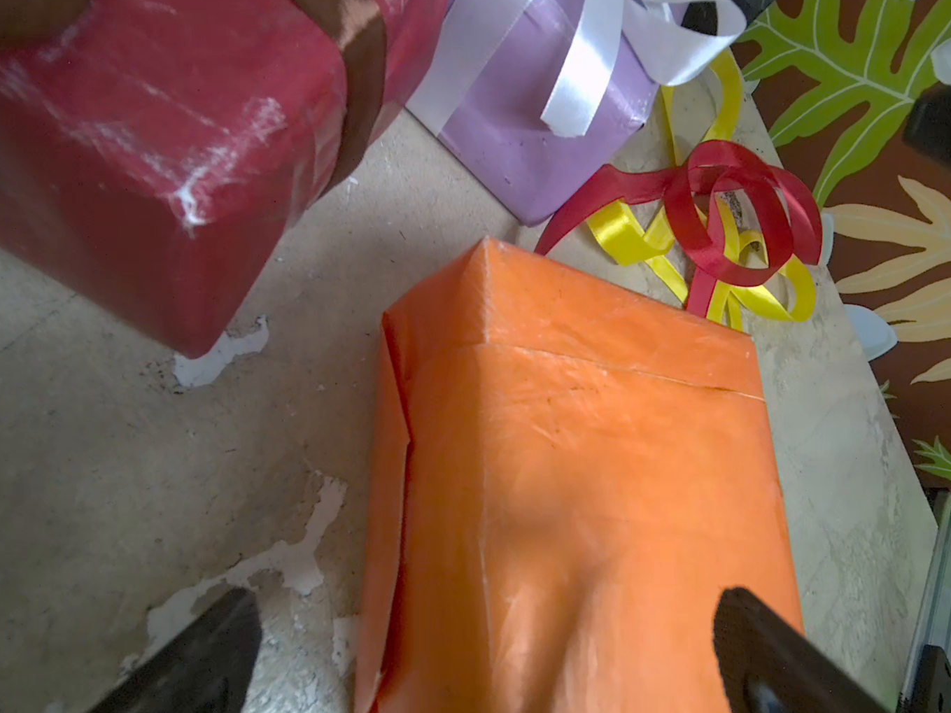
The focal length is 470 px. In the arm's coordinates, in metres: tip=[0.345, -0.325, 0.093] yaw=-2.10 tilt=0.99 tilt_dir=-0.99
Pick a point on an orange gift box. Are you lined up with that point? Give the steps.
Orange gift box: pixel (576, 517)
Where the gripper would land, going straight down: (495, 616)
Offset right in the image ≈ 0.023 m
Offset up in the image ≈ 0.018 m
Image right, in the arm's axes = (cos(yaw), sin(yaw)) = (cos(-2.10), sin(-2.10)) = (-0.505, -0.863)
Image up, in the arm's axes = (-sin(yaw), cos(yaw)) = (0.863, -0.505)
Move = offset right * image right + offset up * image up = 0.023 * (-0.505, -0.863) + 0.018 * (0.863, -0.505) = (0.004, -0.029) m
New position = tip + move = (0.345, -0.325) + (0.004, -0.029) = (0.349, -0.354) m
Distance to move = sqrt(0.004^2 + (-0.029)^2) = 0.029 m
Lined up (within 0.02 m)? 0.029 >= 0.02, so no
